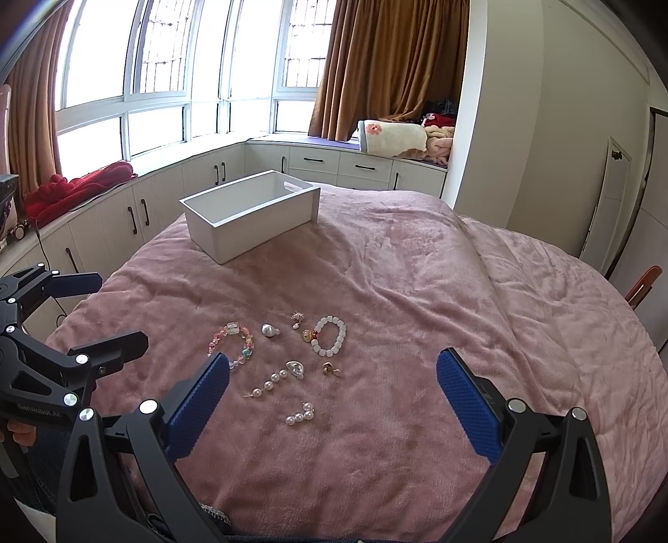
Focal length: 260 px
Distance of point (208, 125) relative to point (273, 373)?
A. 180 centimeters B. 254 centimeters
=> B.
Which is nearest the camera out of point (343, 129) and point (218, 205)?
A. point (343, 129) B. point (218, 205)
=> B.
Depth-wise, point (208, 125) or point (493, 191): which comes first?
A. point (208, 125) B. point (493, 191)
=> B.
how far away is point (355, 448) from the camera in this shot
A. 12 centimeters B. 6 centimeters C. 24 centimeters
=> C.
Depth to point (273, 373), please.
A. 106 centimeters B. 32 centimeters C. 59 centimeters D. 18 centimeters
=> B.
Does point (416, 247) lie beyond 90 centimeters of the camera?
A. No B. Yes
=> A.
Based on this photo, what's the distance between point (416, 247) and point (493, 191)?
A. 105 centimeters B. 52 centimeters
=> A.
